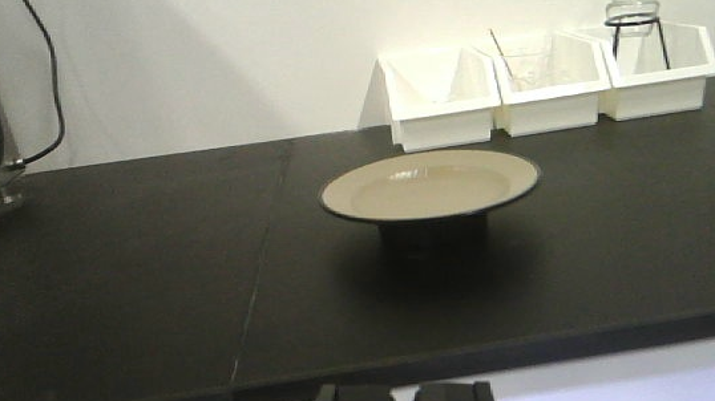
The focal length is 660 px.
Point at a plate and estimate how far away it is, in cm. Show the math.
Pixel: (435, 185)
Opposite edges: (320, 197), (538, 173)
Span in the image = √((538 - 320)² + (197 - 173)²) = 219 px
True span ≈ 21.8 cm
Depth = focal length × true span / span in the image = 660 × 21.8 / 219 = 65.7 cm
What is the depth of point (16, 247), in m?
0.788
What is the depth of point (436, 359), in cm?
46.2
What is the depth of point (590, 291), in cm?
51.9
